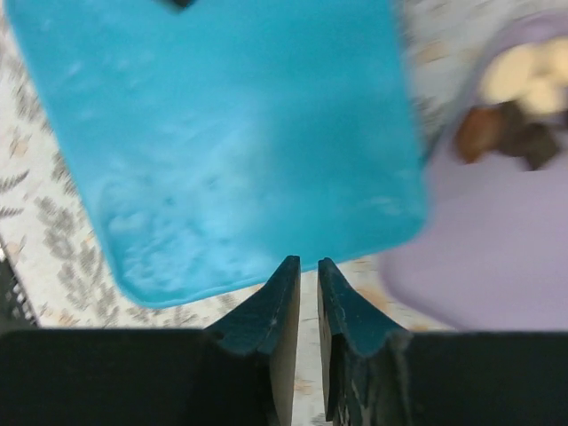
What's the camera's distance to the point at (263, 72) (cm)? 19.8cm
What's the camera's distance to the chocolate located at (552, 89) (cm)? 23.7cm
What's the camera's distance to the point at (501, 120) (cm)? 24.1cm
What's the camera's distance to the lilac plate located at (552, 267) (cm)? 27.8cm
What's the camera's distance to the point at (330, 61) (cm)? 19.7cm
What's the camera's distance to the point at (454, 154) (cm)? 26.1cm
